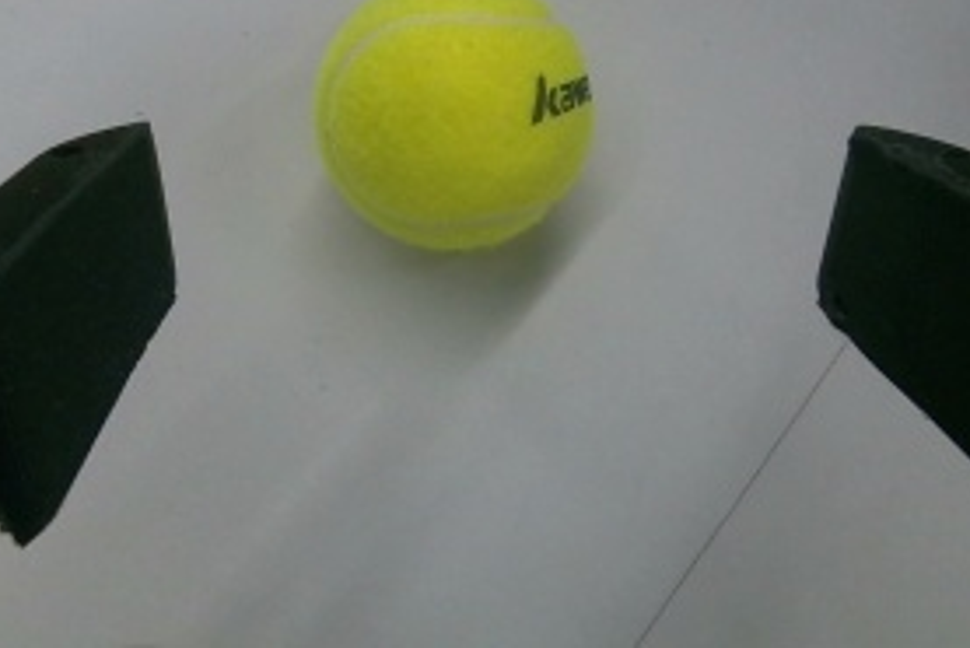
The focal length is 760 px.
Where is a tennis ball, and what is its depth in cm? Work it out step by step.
Location: (456, 106)
Edge pixels: (316, 110), (593, 110)
Size in the image = 593 − 316 = 277 px
Real size ≈ 6.1 cm
Distance from the camera = focal length × real size ÷ size in the image = 760 × 6.1 ÷ 277 = 16.7 cm
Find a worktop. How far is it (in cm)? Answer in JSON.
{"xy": [754, 19], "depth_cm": 24.7}
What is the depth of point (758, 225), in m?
0.213
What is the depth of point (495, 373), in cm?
19.0
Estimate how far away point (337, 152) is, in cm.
16.7
